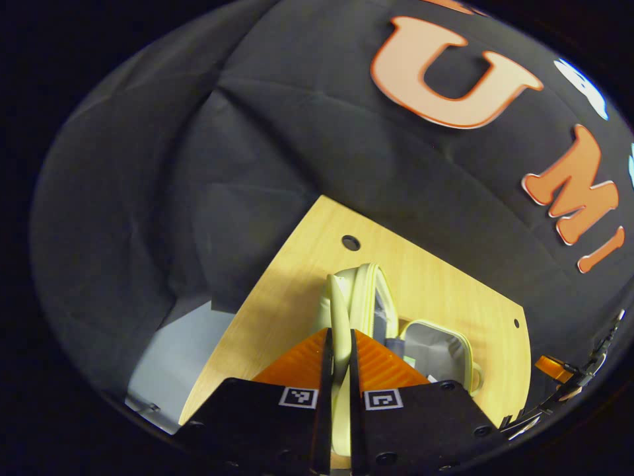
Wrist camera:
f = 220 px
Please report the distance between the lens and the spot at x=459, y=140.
34 cm or so.
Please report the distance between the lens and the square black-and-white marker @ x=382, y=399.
6 cm or so.
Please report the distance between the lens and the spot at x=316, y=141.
50 cm or so.
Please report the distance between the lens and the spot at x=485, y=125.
27 cm or so.
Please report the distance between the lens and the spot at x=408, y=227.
61 cm or so.
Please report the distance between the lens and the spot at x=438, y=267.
63 cm or so.
